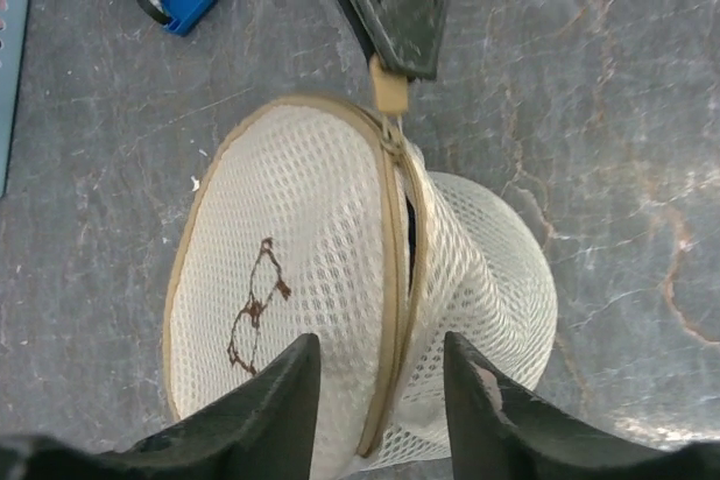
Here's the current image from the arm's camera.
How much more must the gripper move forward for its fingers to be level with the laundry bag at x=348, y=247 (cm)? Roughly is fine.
2 centimeters
